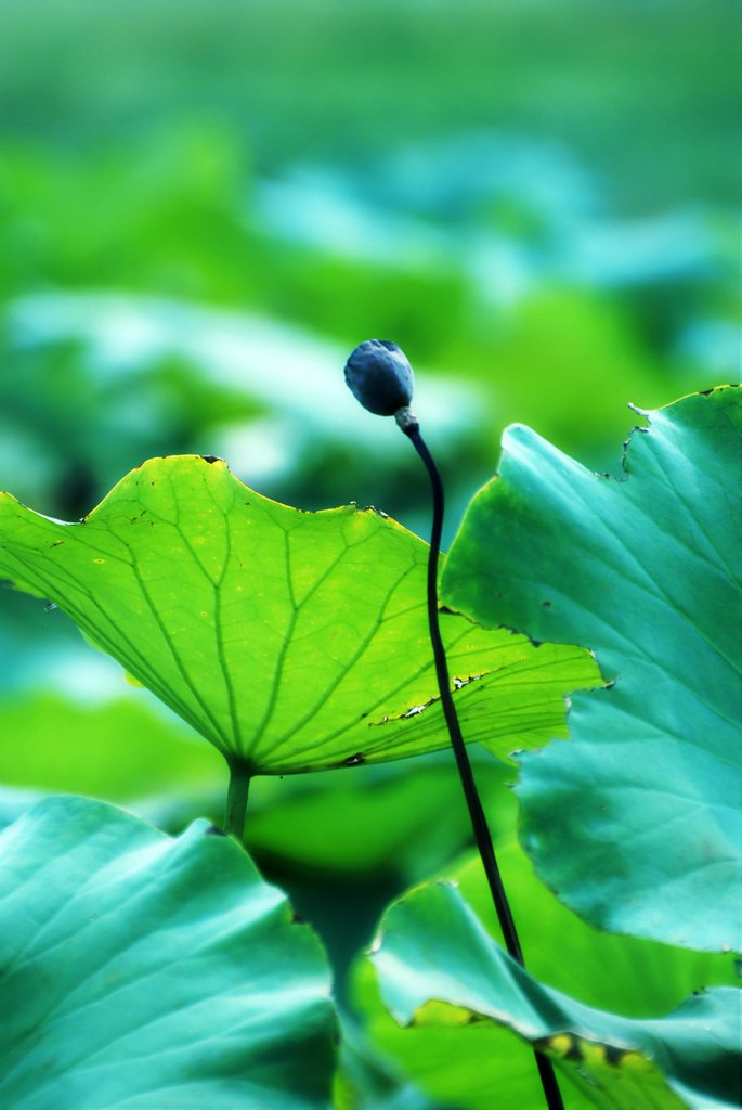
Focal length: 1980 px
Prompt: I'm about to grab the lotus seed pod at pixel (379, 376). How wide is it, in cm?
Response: Approximately 4.1cm.

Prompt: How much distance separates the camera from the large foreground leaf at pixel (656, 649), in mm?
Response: Approximately 1300mm.

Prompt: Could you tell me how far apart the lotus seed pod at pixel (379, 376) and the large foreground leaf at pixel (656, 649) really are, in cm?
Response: Approximately 25.4cm.

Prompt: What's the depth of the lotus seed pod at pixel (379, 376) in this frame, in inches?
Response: Approximately 50.9in.

